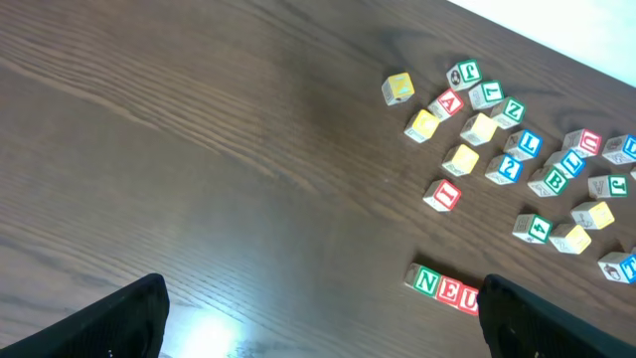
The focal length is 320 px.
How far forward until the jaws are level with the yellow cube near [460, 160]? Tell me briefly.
About 0.322 metres, forward only.
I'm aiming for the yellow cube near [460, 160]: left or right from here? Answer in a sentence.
I'd say right.
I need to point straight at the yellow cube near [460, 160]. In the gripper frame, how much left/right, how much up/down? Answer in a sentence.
Move 0.185 metres to the right and 0.093 metres down.
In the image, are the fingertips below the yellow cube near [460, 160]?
Yes.
